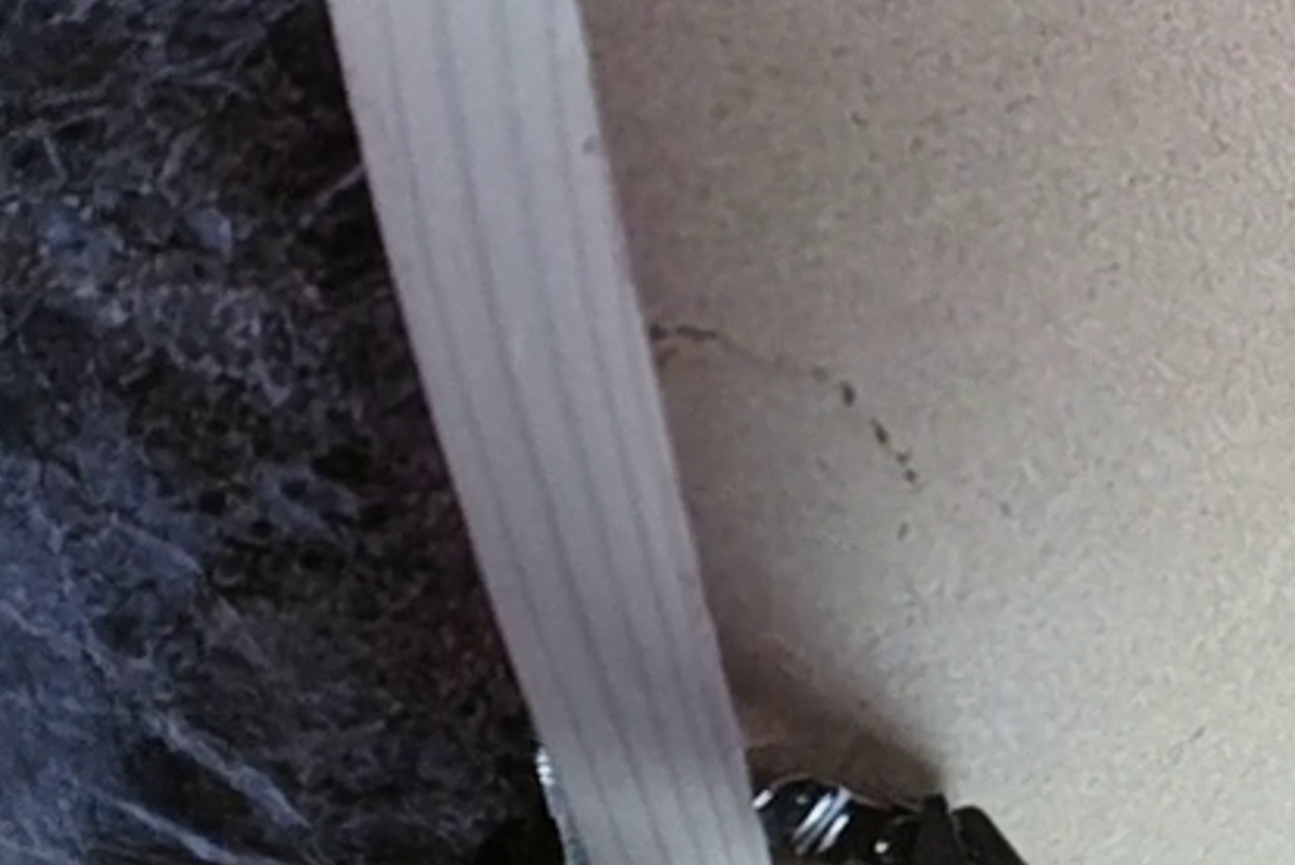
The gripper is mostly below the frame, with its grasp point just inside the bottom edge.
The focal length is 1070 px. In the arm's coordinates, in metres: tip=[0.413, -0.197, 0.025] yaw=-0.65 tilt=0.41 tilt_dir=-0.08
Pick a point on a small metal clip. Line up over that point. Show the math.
Small metal clip: at (831, 819)
Going straight down, the gripper lands at: (740, 862)
Offset right in the image ~ 0.010 m
Offset up in the image ~ 0.001 m
Image right, in the arm's axes = (cos(yaw), sin(yaw)) = (cos(-0.65), sin(-0.65)) = (0.796, -0.605)
Image up, in the arm's axes = (-sin(yaw), cos(yaw)) = (0.605, 0.796)
Move = offset right * image right + offset up * image up = 0.010 * (0.796, -0.605) + 0.001 * (0.605, 0.796) = (0.009, -0.005) m
New position = tip + move = (0.413, -0.197) + (0.009, -0.005) = (0.422, -0.202) m
Length of the move = sqrt(0.009**2 + (-0.005)**2) = 0.010 m
Lined up before the move (within 0.02 m)? 0.010 < 0.02, so yes
